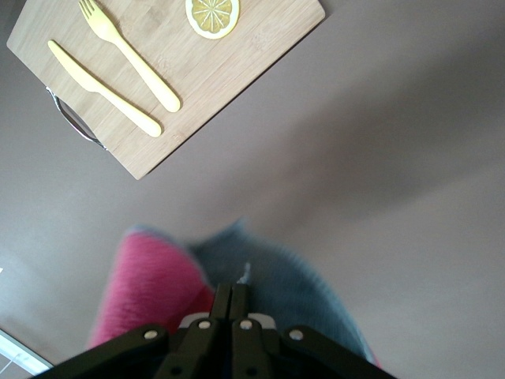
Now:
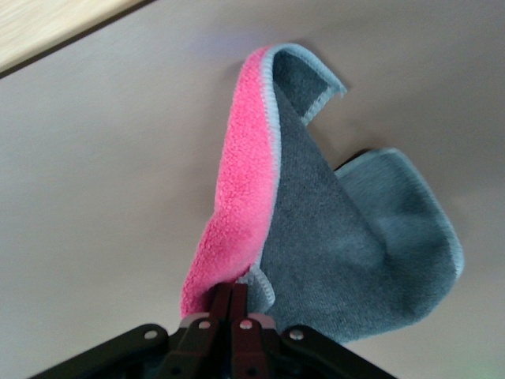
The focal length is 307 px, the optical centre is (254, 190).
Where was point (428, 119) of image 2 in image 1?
[411, 95]
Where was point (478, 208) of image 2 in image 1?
[472, 138]
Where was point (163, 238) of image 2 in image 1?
[279, 199]
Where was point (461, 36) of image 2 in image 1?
[411, 49]
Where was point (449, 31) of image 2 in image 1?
[403, 48]
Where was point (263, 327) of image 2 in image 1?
on the gripper
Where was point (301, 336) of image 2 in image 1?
on the gripper
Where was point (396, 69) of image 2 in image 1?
[381, 75]
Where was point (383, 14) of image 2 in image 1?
[364, 52]
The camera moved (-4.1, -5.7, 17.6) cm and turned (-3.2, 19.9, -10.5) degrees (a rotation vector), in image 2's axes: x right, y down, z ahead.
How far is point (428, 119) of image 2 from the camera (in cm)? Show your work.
In image 1: (411, 95)
Lens distortion: small
Corrected for the turn = (411, 95) rotated by (3.2, -19.9, 10.5) degrees = (309, 106)
Shift in x = 309 - 428 = -119 px
Pixels from centre = 309 - 254 = 55 px
Depth = (focal length * move right - pixels from centre * move ahead) / shift = (307 * (-4.1) - 55 * 17.6) / (-119) = (-1258.7 - 968) / (-119) = -2226.7 / (-119) = 18.7 cm
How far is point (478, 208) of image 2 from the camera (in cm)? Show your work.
In image 1: (472, 138)
Lens distortion: small
Corrected for the turn = (472, 138) rotated by (3.2, -19.9, 10.5) degrees = (346, 156)
Shift in x = 346 - 478 = -132 px
Pixels from centre = 346 - 254 = 92 px
Depth = (focal length * move right - pixels from centre * move ahead) / shift = (307 * (-4.1) - 92 * 17.6) / (-132) = (-1258.7 - 1619.2) / (-132) = -2877.9 / (-132) = 21.8 cm
